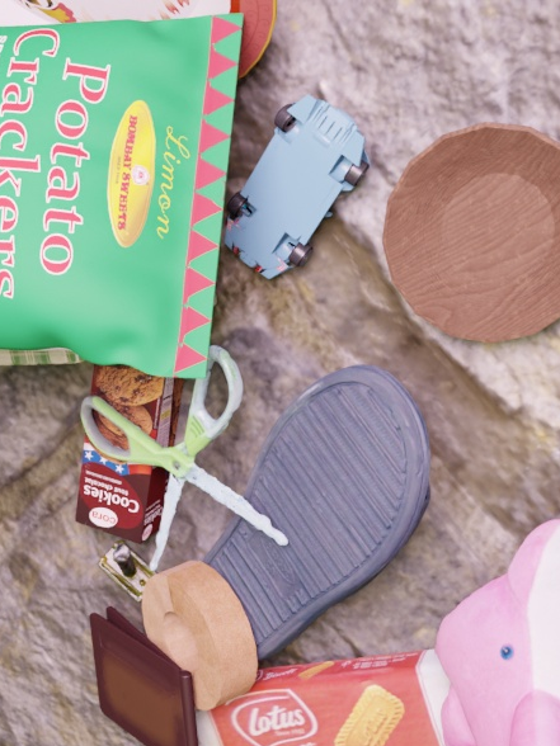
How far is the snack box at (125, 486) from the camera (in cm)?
77.2
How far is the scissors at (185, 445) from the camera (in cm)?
71.1
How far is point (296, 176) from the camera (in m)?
0.664
